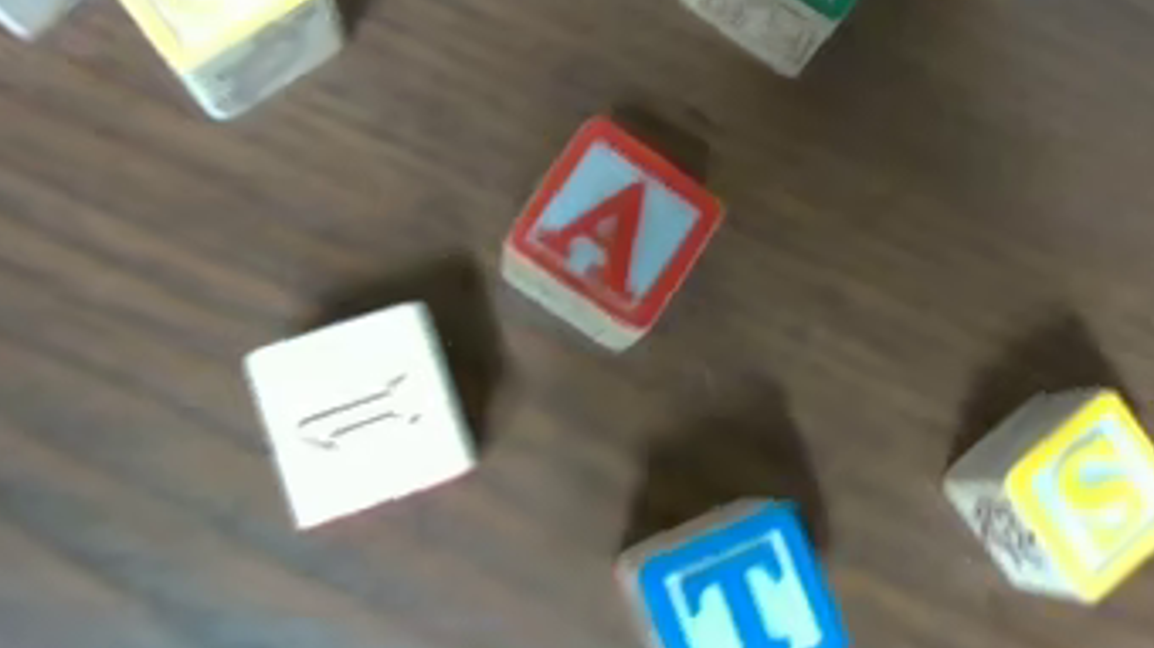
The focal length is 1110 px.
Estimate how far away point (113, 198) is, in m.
0.203
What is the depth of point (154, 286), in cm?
20.3
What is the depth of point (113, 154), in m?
0.204
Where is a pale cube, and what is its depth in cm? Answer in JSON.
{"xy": [361, 415], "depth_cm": 17.9}
